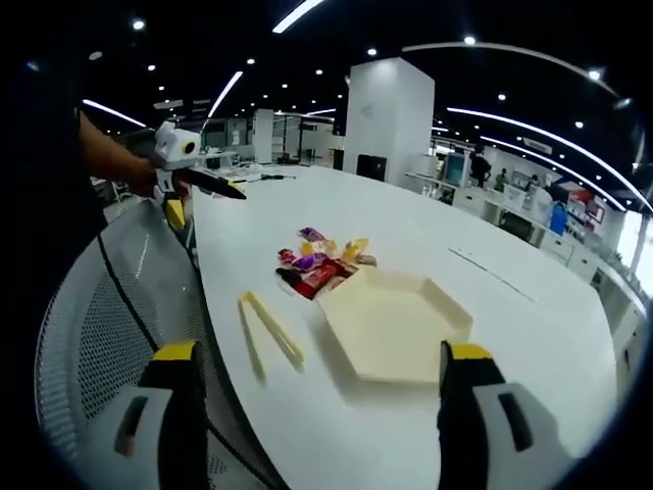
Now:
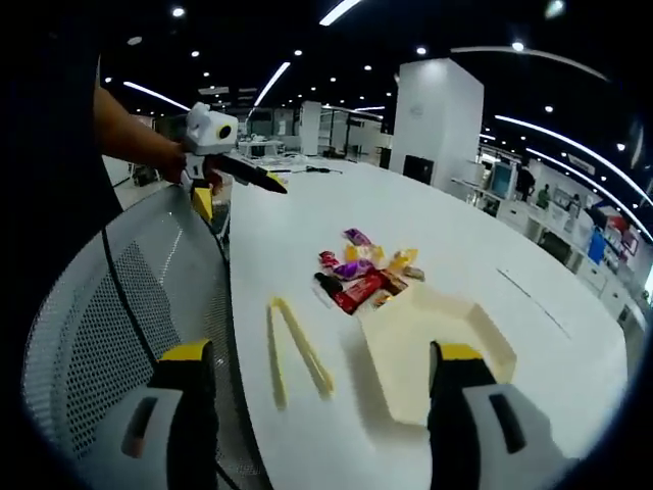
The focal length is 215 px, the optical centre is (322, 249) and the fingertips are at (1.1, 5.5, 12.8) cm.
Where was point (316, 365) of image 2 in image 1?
[287, 344]
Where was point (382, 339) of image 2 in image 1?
[340, 315]
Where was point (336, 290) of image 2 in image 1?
[296, 280]
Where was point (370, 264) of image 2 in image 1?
[325, 256]
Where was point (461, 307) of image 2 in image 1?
[413, 283]
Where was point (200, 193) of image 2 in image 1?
[173, 204]
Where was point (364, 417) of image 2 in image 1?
[335, 381]
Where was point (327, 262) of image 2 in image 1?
[285, 259]
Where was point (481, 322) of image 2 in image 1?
[434, 294]
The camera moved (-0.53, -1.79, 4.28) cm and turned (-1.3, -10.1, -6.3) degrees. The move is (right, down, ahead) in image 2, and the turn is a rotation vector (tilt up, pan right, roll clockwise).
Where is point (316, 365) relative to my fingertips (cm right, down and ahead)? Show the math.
In image 1: (287, 344)
Lens distortion: too large to triangulate
Estimated depth ≈ 20.3 cm
Right of the camera ≈ -0.7 cm
Down from the camera ≈ 12.1 cm
From the fingertips = (right, down, depth) − fingertips = (-0.7, 12.1, 20.3) − (1.1, 5.5, 12.8) = (-1.8, 6.6, 7.5) cm
Between the fingers? no
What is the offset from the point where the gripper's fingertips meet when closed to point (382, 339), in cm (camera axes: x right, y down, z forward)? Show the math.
In image 1: (340, 315)
Lens distortion: too large to triangulate
Estimated depth ≈ 23.1 cm
Right of the camera ≈ 7.0 cm
Down from the camera ≈ 10.6 cm
From the fingertips = (right, down, depth) − fingertips = (7.0, 10.6, 23.1) − (1.1, 5.5, 12.8) = (5.9, 5.1, 10.3) cm
Between the fingers? no
